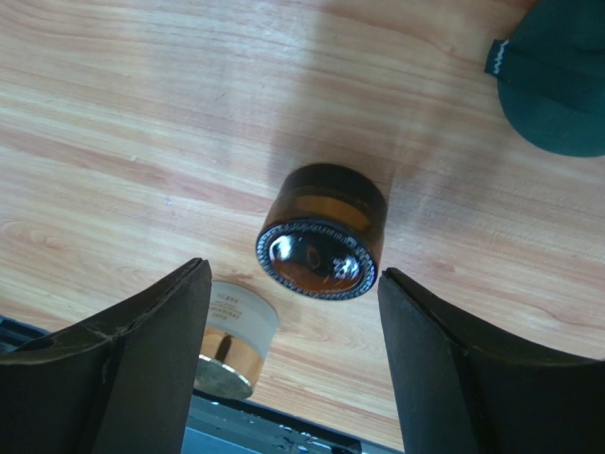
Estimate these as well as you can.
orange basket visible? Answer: No.
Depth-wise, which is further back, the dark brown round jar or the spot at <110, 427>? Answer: The dark brown round jar.
